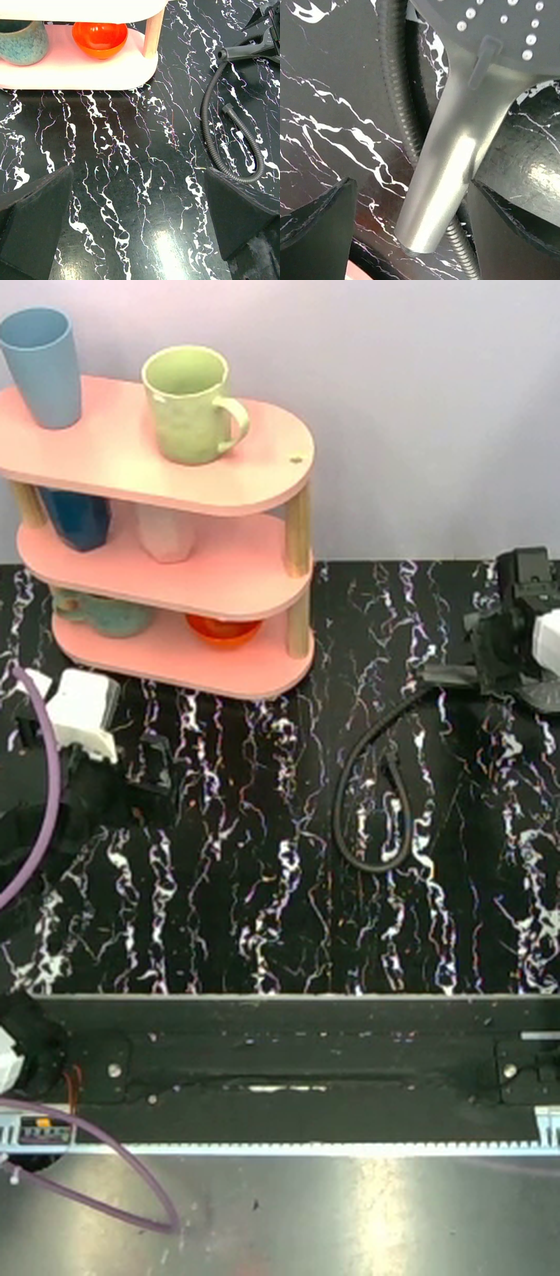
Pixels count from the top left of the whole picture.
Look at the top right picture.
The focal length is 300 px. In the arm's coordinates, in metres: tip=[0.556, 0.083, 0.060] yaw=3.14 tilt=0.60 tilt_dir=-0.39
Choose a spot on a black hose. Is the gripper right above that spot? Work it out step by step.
Black hose: pixel (396, 76)
Spot straight below the gripper: (424, 172)
Gap right in the image ≈ -0.030 m
Gap up in the image ≈ 0.038 m
Image right, in the arm's axes = (cos(yaw), sin(yaw)) = (cos(3.14), sin(3.14)) = (-1.000, 0.002)
Image up, in the arm's axes = (-sin(yaw), cos(yaw)) = (-0.002, -1.000)
Move = gap right * image right + gap up * image up = -0.030 * (-1.000, 0.002) + 0.038 * (-0.002, -1.000) = (0.030, -0.038) m
Target = tip + move = (0.556, 0.083) + (0.030, -0.038) = (0.586, 0.045) m
Length of the move = sqrt(0.030^2 + (-0.038)^2) = 0.048 m
Lined up (within 0.02 m)? 0.048 >= 0.02, so no
